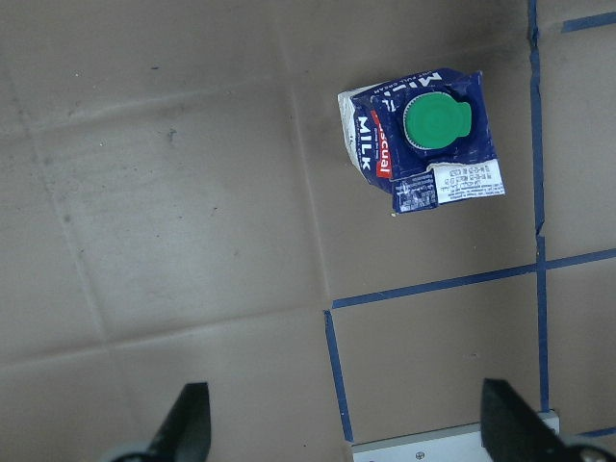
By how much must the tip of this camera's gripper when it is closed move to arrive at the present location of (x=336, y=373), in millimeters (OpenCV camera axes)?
(19, 106, 357)

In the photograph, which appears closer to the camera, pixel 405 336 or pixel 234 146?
pixel 234 146

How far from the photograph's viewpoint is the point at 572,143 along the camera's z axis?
0.448 m

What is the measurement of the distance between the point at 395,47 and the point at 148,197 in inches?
11.01

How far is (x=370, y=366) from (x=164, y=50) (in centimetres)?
39.5

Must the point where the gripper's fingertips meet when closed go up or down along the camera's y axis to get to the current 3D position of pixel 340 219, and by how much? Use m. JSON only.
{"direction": "up", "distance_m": 0.071}

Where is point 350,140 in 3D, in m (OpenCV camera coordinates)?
(0.035, -0.078, 0.379)

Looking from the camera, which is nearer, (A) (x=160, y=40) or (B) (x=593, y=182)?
(A) (x=160, y=40)

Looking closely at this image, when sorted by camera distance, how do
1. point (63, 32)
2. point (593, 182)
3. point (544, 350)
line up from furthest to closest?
point (544, 350)
point (593, 182)
point (63, 32)

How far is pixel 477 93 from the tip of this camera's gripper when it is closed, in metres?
0.184

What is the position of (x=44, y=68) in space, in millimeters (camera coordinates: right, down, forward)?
(-244, -151, 411)

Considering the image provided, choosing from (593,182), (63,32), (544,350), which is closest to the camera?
(63,32)

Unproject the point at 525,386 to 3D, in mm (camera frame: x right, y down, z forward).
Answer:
(257, 183, 530)

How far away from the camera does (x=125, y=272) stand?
47.2 centimetres

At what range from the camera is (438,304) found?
1.623 ft

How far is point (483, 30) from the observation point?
1.360ft

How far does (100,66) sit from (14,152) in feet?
0.398

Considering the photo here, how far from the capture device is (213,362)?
50.7 centimetres

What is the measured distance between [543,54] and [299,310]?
35.2cm

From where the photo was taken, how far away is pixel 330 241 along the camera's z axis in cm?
46.9

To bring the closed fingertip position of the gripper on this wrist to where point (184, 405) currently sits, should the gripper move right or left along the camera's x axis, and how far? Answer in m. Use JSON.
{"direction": "left", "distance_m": 0.048}

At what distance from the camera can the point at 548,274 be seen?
1.603 ft

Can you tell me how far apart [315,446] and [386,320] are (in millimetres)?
187

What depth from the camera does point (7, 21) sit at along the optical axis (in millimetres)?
398

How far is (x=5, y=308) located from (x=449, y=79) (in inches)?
19.45

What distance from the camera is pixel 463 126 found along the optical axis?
25.2 cm

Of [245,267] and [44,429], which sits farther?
[44,429]
